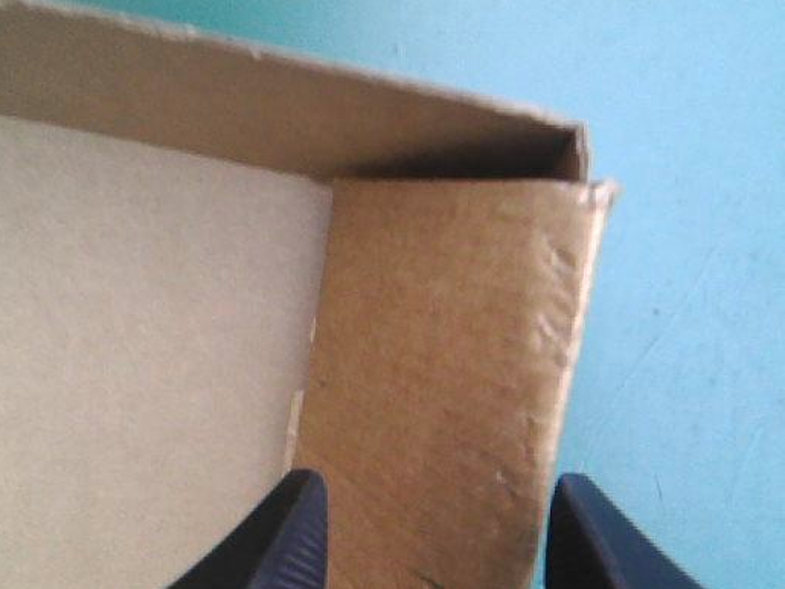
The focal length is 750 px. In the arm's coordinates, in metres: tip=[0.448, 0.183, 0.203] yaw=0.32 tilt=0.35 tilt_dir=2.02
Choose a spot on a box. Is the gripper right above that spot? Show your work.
Box: pixel (179, 203)
Where the gripper would land: (449, 425)
Offset right in the image ≈ -0.083 m
Offset up in the image ≈ 0.067 m
Image right, in the arm's axes = (cos(yaw), sin(yaw)) = (cos(0.32), sin(0.32)) = (0.949, 0.315)
Image up, in the arm's axes = (-sin(yaw), cos(yaw)) = (-0.315, 0.949)
Move = offset right × image right + offset up × image up = -0.083 × (0.949, 0.315) + 0.067 × (-0.315, 0.949) = (-0.100, 0.037) m
New position = tip + move = (0.448, 0.183) + (-0.100, 0.037) = (0.348, 0.220) m
Distance to move = √((-0.100)² + 0.037²) = 0.107 m
Lined up (within 0.02 m)? 0.107 ≥ 0.02, so no
